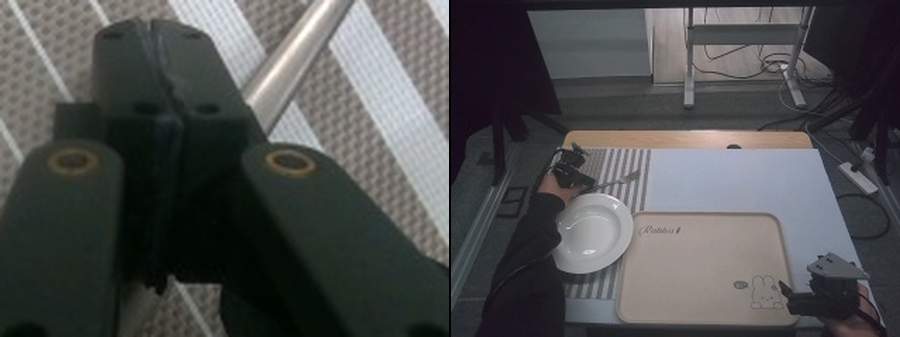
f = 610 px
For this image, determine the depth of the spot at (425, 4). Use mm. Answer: About 123 mm
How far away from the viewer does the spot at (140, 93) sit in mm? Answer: About 81 mm
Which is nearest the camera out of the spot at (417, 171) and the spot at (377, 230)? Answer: The spot at (377, 230)
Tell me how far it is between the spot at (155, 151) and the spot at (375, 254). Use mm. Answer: About 29 mm
